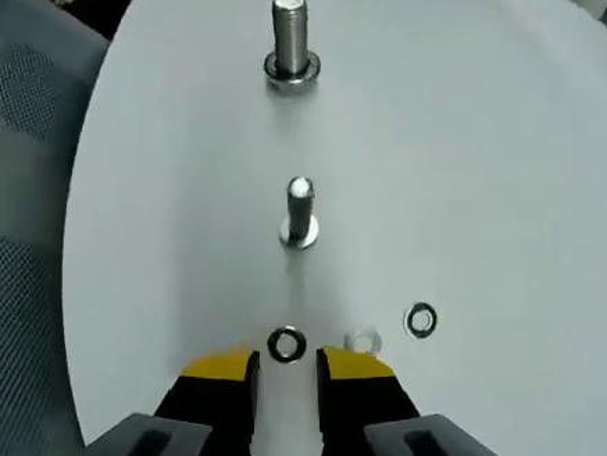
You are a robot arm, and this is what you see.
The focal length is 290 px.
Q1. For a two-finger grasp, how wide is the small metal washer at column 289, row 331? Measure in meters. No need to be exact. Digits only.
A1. 0.02

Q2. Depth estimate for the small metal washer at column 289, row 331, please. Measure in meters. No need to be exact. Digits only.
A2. 0.14

